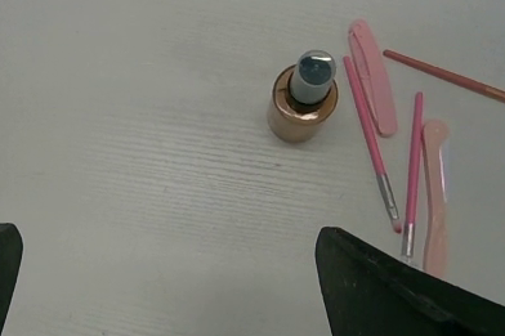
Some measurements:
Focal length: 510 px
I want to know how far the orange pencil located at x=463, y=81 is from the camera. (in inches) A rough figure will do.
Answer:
I'd estimate 12in.
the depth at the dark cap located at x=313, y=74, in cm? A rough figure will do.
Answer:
Roughly 24cm from the viewpoint.
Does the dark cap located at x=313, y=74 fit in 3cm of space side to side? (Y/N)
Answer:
Y
